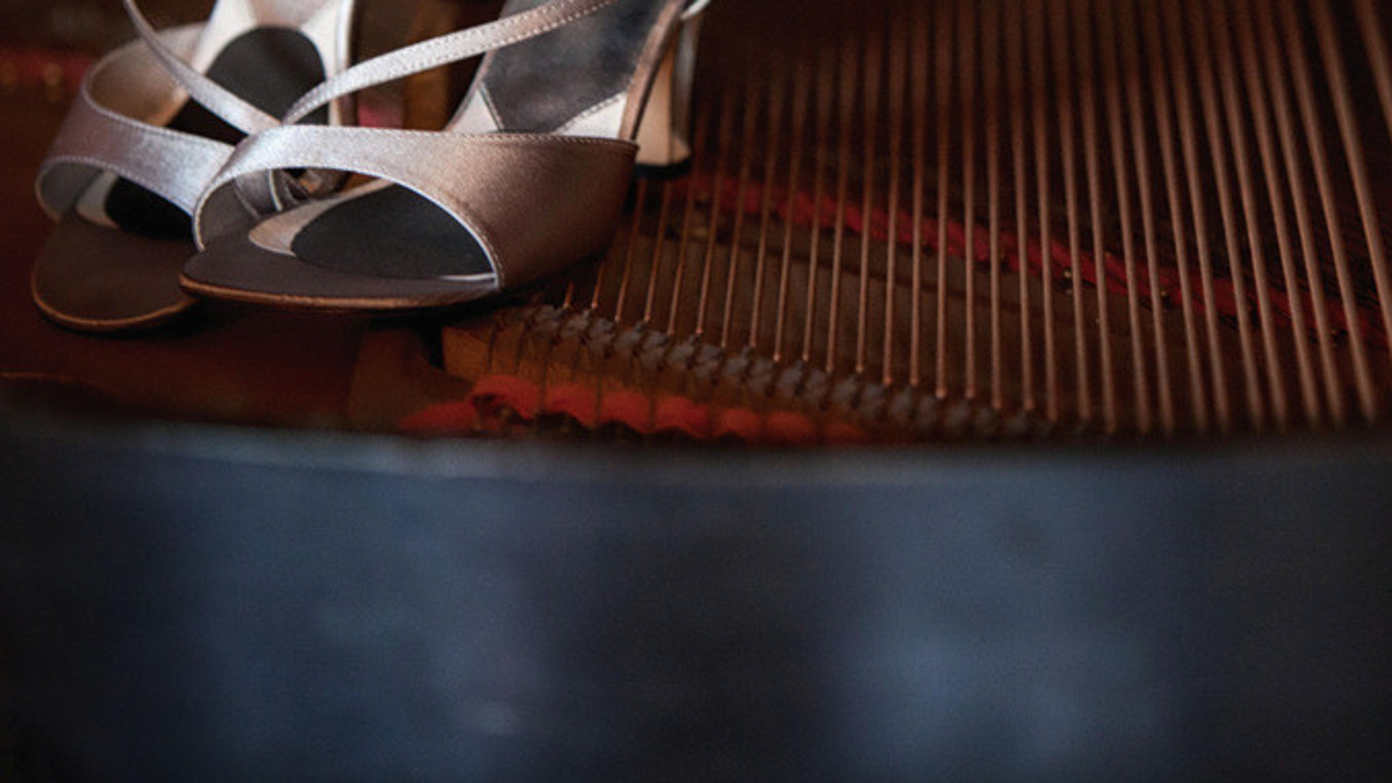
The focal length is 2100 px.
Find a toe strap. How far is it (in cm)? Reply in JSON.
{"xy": [449, 171], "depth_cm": 44.1}
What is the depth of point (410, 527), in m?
0.342
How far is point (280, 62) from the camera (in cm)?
51.0
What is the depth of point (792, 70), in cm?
52.9
